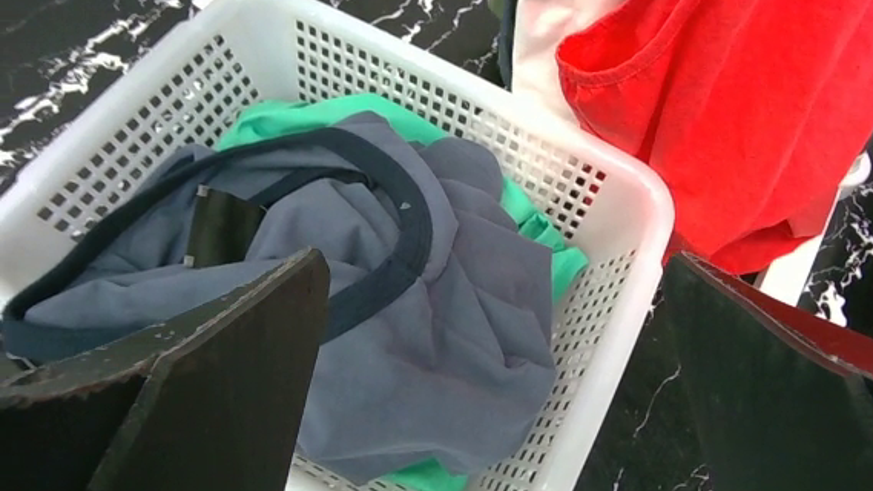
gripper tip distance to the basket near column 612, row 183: 0.260 m
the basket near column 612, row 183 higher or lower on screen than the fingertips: higher
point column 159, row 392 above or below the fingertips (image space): below
